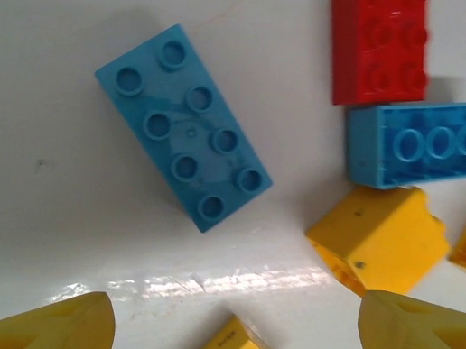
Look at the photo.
Query: Split the photo with one vertical cut so the yellow brick @ (378, 241) and the blue brick @ (160, 86) land in different parts: is the blue brick @ (160, 86) in the right or left part?
1) right
2) left
Result: 2
Query: To give the blue brick @ (160, 86) more sideways clearance from the yellow brick @ (378, 241), which way should the blue brick @ (160, 86) be slid in the image, right or left?
1) left
2) right
Result: 1
